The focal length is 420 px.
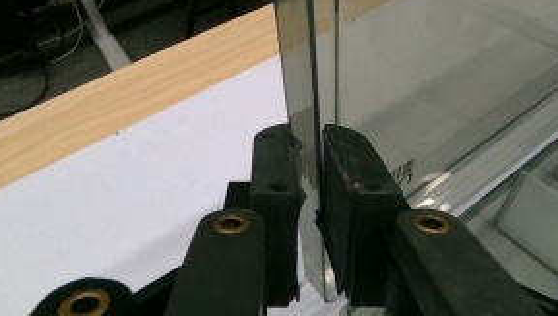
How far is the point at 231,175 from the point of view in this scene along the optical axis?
240 millimetres

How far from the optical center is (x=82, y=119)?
313 millimetres

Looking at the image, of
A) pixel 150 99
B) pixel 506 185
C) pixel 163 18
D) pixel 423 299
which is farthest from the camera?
pixel 163 18

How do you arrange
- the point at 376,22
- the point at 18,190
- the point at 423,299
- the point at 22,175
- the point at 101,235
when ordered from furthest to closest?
the point at 22,175 > the point at 18,190 > the point at 101,235 > the point at 376,22 > the point at 423,299

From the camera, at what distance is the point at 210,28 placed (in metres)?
1.464

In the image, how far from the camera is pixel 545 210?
0.171 meters

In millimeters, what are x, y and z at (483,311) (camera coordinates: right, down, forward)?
(27, 20, 55)

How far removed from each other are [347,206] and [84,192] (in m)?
0.201

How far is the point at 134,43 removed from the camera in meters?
1.523

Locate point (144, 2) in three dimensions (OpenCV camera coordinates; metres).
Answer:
(-0.551, -0.633, 1.715)

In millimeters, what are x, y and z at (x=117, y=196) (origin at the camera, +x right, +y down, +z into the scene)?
(-91, 22, 236)

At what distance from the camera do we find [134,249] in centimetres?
21.3

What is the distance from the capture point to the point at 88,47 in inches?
60.10

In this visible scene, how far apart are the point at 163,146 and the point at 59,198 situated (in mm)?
66

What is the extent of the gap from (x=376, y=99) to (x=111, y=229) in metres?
0.163

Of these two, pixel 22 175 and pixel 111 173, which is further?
pixel 22 175

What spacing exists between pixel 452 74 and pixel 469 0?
3.0 centimetres

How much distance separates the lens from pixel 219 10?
1.534m

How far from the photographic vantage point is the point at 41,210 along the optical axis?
23.4 centimetres

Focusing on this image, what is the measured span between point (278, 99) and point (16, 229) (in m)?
0.170

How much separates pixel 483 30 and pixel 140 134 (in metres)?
0.202

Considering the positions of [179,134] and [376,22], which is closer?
[376,22]

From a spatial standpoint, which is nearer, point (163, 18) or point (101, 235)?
point (101, 235)
